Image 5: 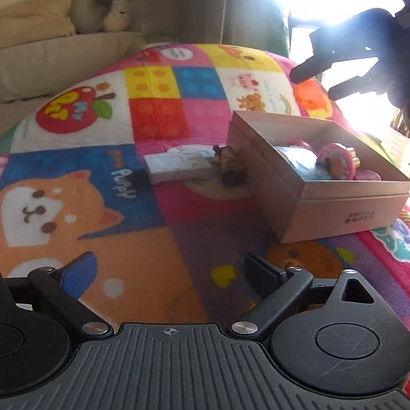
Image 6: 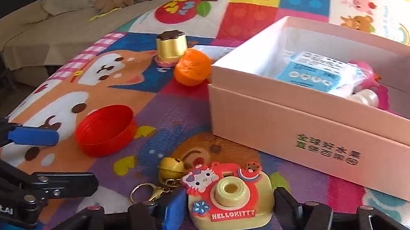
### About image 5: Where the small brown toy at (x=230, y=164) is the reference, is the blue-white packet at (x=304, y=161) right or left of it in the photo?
Right.

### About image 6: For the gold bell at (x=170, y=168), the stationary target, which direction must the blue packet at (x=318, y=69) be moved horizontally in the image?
Left.

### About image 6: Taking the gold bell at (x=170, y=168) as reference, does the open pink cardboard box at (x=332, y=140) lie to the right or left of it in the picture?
Right.

